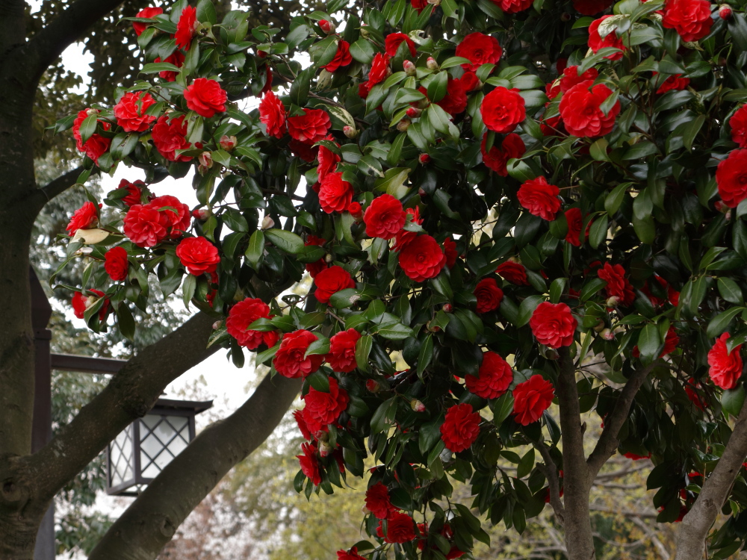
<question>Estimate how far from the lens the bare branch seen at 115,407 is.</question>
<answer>I'd say 288 cm.</answer>
